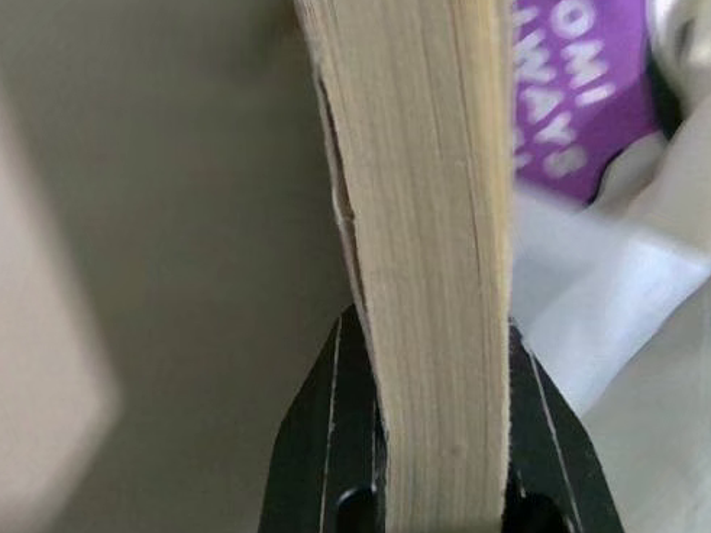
Depth estimate for the spot at [380, 135], please. (Unit: centimeters)

6.2

Please estimate how far the spot at [401, 325] lies from the spot at [485, 160]. (Unit: centimeters)

1.9

Need depth of the spot at [411, 330] from the camera. (Unit: centimeters)

6.4

Find the distance between the spot at [377, 514] and the camera. (Unit: centimeters)

6.8

Could you check if the spot at [485, 160] is closer to the camera than 14 cm? Answer yes or no.

yes

Could you work out the distance between the spot at [377, 514] and the spot at [380, 135]? (Unit: centimeters)

4.2

